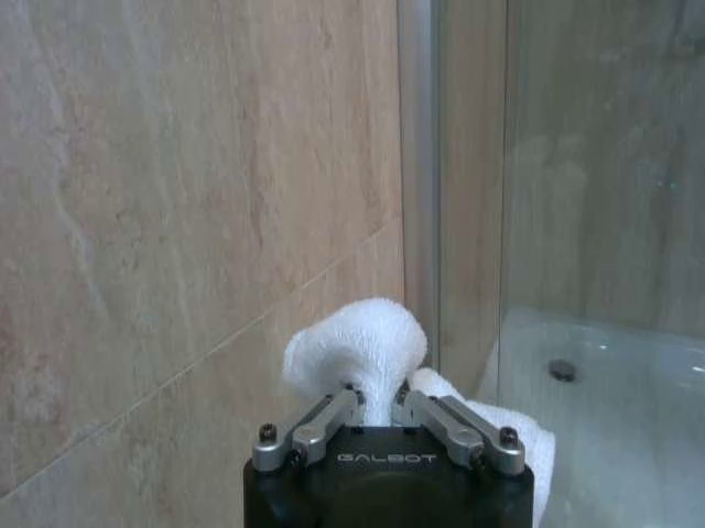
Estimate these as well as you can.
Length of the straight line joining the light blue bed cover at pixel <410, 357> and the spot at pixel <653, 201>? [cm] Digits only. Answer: Not in this picture
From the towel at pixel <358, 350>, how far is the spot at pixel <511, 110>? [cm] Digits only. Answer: 32.6
